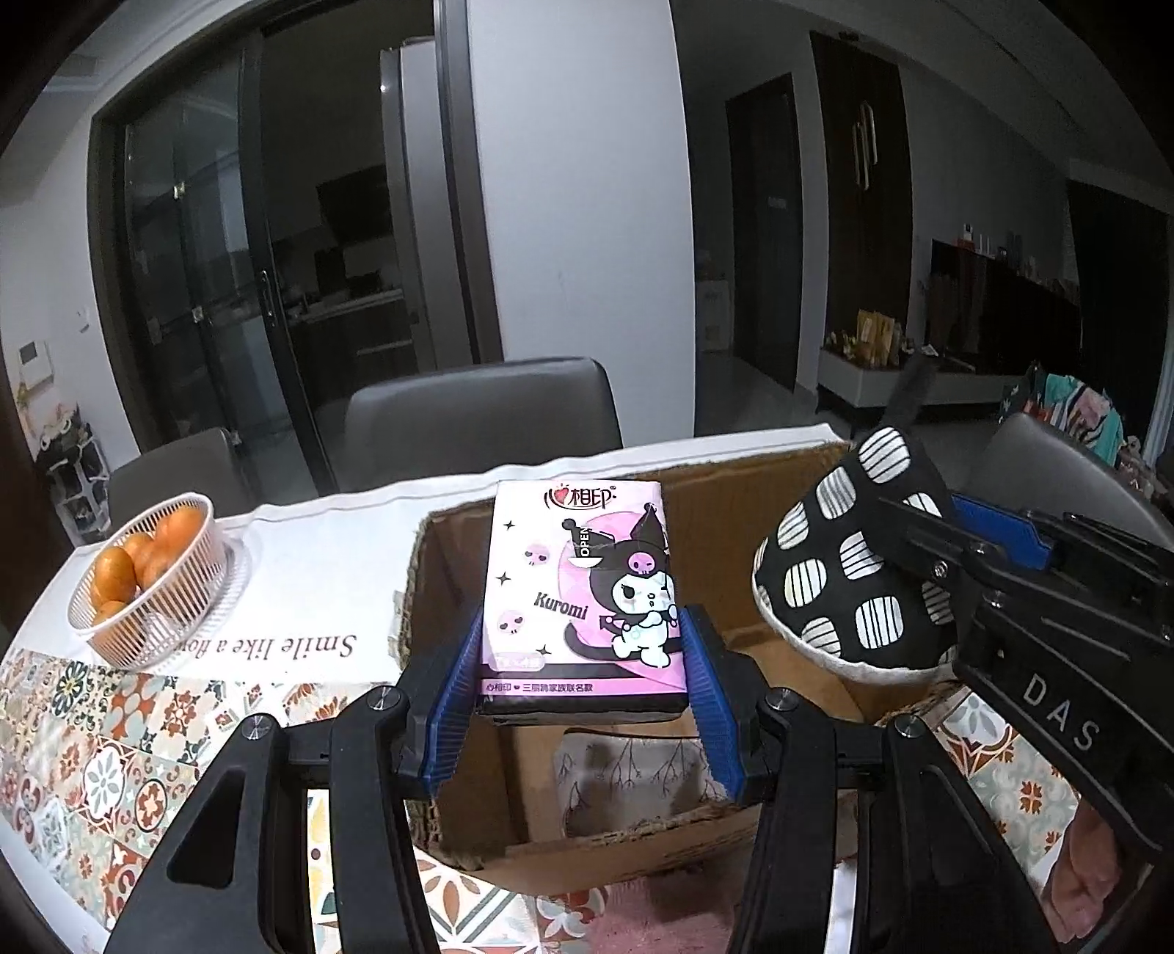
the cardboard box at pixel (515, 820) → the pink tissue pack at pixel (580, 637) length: 17.7 centimeters
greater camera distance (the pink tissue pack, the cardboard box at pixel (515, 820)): The cardboard box
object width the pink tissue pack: 5.0 centimeters
